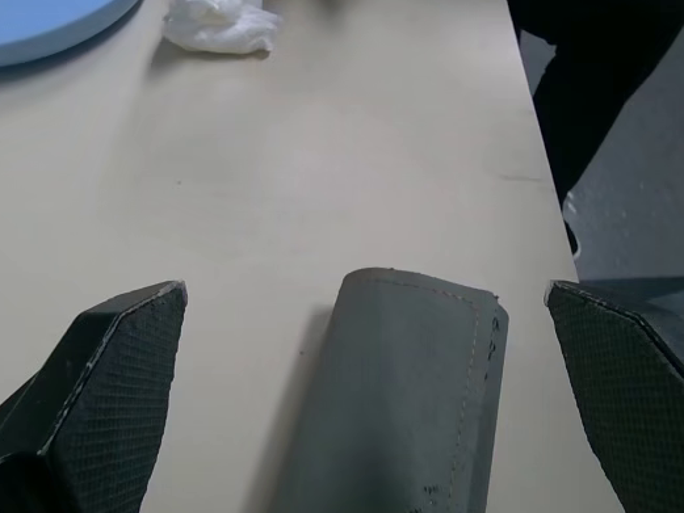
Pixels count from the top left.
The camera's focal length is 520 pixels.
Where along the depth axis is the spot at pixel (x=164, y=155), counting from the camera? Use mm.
252 millimetres

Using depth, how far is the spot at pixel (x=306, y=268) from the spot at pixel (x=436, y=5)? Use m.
0.205 metres

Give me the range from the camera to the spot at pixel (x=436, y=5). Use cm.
32.2 centimetres

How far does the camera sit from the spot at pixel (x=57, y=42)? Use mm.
278 millimetres

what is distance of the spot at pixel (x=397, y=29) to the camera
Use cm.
30.8 centimetres

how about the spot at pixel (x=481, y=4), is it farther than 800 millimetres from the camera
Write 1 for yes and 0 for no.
0

